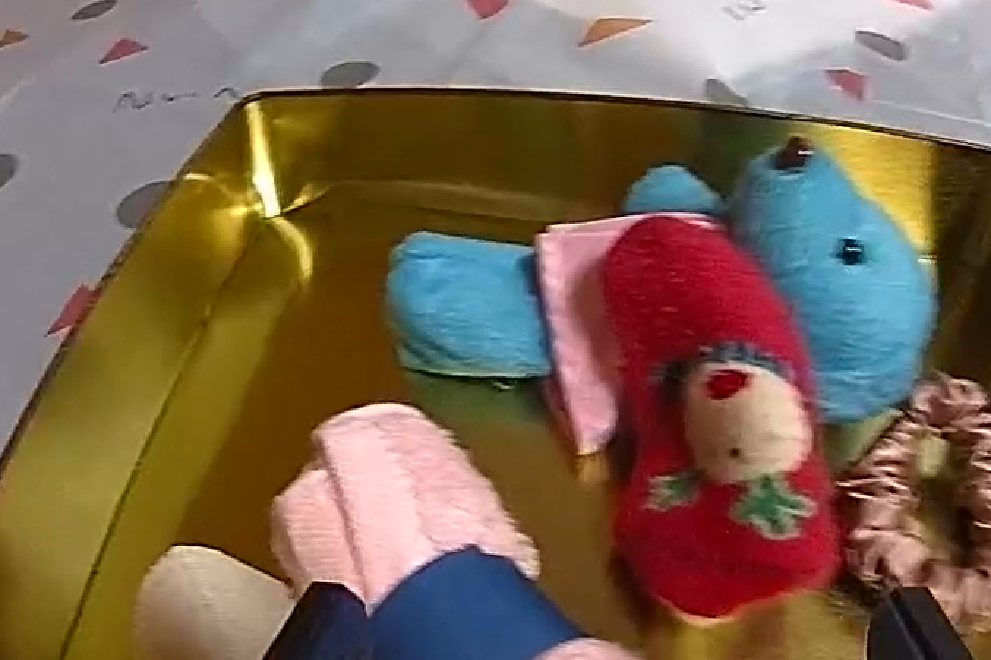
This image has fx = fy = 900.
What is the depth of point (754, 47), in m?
0.432
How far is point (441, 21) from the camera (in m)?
0.434
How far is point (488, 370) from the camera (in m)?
0.253
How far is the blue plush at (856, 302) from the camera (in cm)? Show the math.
True span ~ 7.6 cm
Endpoints: (782, 147), (903, 398)
Span in pixels = sqrt((903 - 782)**2 + (398 - 147)**2) = 279 px
Distance from the camera = focal length * true span / span in pixels = 900 * 7.6 / 279 = 24.5 cm
